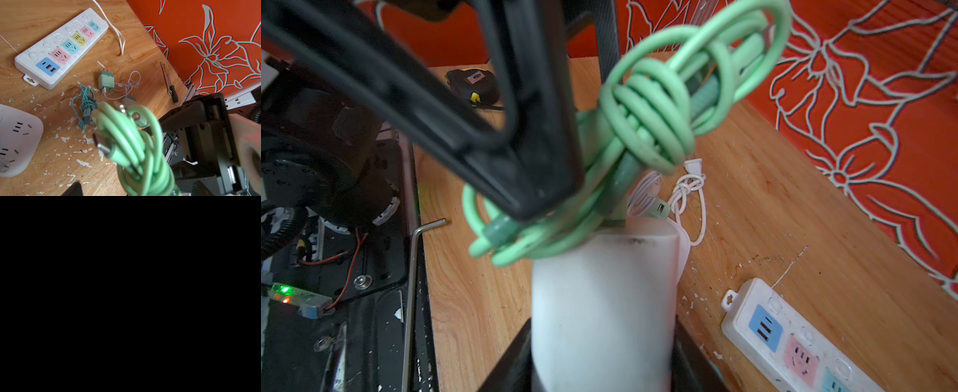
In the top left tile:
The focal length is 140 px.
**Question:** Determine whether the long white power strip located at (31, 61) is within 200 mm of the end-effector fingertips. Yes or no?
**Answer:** no

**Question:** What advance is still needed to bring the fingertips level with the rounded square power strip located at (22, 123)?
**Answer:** About 144 mm.

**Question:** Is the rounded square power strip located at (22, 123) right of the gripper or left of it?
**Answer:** For the rounded square power strip located at (22, 123), it's left.

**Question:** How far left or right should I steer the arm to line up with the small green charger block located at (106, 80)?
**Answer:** For the small green charger block located at (106, 80): 81 mm left.

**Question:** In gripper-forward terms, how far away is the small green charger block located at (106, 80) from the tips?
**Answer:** 320 mm ahead.

